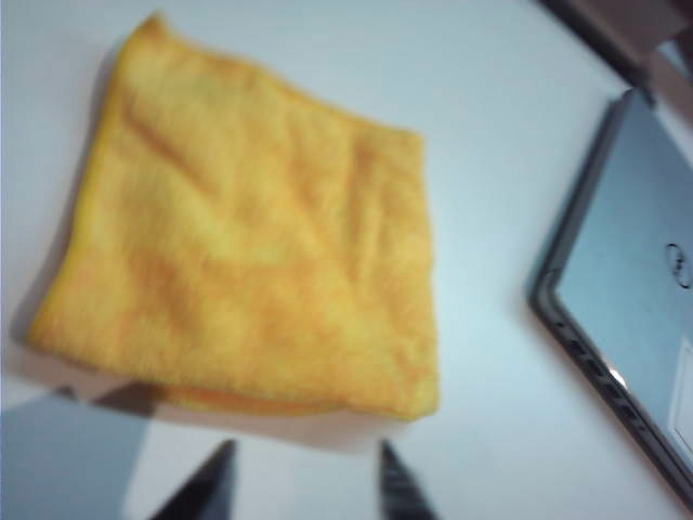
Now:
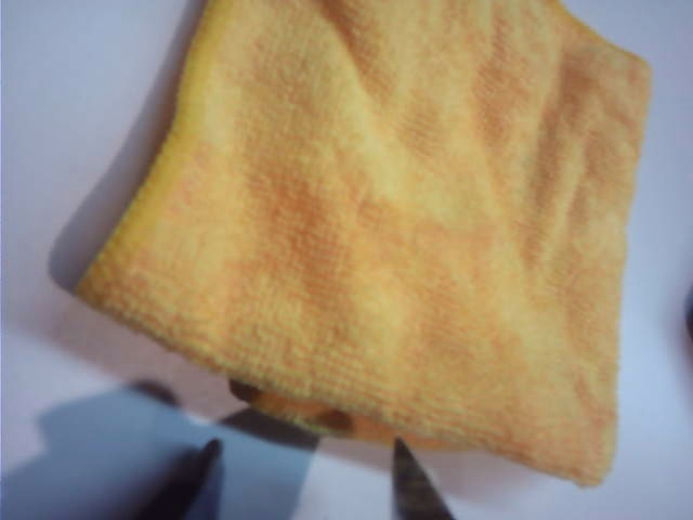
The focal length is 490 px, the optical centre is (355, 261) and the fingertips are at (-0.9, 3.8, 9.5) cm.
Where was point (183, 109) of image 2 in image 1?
[77, 231]
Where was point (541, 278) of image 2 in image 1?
[364, 289]
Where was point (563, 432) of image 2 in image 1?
[373, 384]
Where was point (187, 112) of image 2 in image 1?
[80, 231]
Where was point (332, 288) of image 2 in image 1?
[188, 316]
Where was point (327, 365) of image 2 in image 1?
[188, 362]
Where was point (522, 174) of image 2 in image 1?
[338, 223]
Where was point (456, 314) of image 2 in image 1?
[284, 320]
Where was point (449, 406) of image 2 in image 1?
[281, 376]
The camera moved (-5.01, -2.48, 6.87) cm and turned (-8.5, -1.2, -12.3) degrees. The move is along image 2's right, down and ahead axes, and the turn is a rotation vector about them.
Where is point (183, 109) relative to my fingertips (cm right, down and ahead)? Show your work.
Match in image 1: (77, 231)
Lens distortion: small
Without the rotation = (77, 231) rotated by (8.5, 1.2, 12.3) degrees = (103, 99)
Disparity in x = 103 - 183 = -80 px
Pixels from centre = 103 - 355 = -252 px
Depth = (focal length * move right - pixels from centre * move ahead) / disparity = (490 * (-5.01) - (-252) * 6.87) / (-80) = (-2454.9 - (-1731.24)) / (-80) = -723.66 / (-80) = 9.0 cm
Right of the camera = (x - centre x) * depth / focal length = (183 - 355) * 9.0 / 490 = -3.2 cm
Down from the camera = (y - centre y) * depth / focal length = (109 - 261) * 9.0 / 490 = -2.8 cm
Offset = (right, down, depth) - fingertips = (-3.2, -2.8, 9.0) - (-0.9, 3.8, 9.5) = (-2.3, -6.6, -0.5) cm
Is that point where the fingertips would close? no
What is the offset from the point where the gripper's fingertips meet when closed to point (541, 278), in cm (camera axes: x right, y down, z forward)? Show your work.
Match in image 1: (364, 289)
Lens distortion: small
Without the rotation = (364, 289) rotated by (8.5, 1.2, 12.3) degrees = (376, 219)
Disparity in x = 376 - 541 = -165 px
Pixels from centre = 376 - 355 = 21 px
Depth = (focal length * move right - pixels from centre * move ahead) / disparity = (490 * (-5.01) - 21 * 6.87) / (-165) = (-2454.9 - 144.27) / (-165) = -2599.17 / (-165) = 15.8 cm
Right of the camera = (x - centre x) * depth / focal length = (541 - 355) * 15.8 / 490 = 6.0 cm
Down from the camera = (y - centre y) * depth / focal length = (278 - 261) * 15.8 / 490 = 0.5 cm
Offset = (right, down, depth) - fingertips = (6.0, 0.5, 15.8) - (-0.9, 3.8, 9.5) = (6.9, -3.3, 6.3) cm
Is that point where the fingertips would close? no
